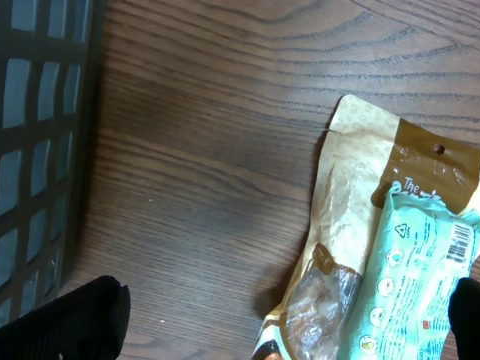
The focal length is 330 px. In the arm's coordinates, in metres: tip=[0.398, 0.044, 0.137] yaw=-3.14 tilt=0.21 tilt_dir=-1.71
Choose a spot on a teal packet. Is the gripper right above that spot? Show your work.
Teal packet: pixel (417, 280)
Spot straight below the gripper: (271, 178)
Offset right in the image ≈ 0.093 m
Offset up in the image ≈ -0.055 m
Image right, in the arm's axes = (cos(yaw), sin(yaw)) = (cos(-3.14), sin(-3.14)) = (-1.000, -0.002)
Image up, in the arm's axes = (-sin(yaw), cos(yaw)) = (0.002, -1.000)
Move = offset right × image right + offset up × image up = 0.093 × (-1.000, -0.002) + (-0.055) × (0.002, -1.000) = (-0.093, 0.055) m
Target = tip + move = (0.398, 0.044) + (-0.093, 0.055) = (0.305, 0.099) m
Distance to move = √((-0.093)² + 0.055²) = 0.108 m
Lined up (within 0.02 m)? 0.108 ≥ 0.02, so no
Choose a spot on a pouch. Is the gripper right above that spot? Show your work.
Pouch: pixel (358, 190)
Spot straight below the gripper: (271, 178)
Offset right in the image ≈ 0.056 m
Offset up in the image ≈ -0.001 m
Image right, in the arm's axes = (cos(yaw), sin(yaw)) = (cos(-3.14), sin(-3.14)) = (-1.000, -0.002)
Image up, in the arm's axes = (-sin(yaw), cos(yaw)) = (0.002, -1.000)
Move = offset right × image right + offset up × image up = 0.056 × (-1.000, -0.002) + (-0.001) × (0.002, -1.000) = (-0.056, 0.001) m
Target = tip + move = (0.398, 0.044) + (-0.056, 0.001) = (0.342, 0.045) m
Distance to move = √((-0.056)² + 0.001²) = 0.056 m
Lined up (within 0.02 m)? 0.056 ≥ 0.02, so no
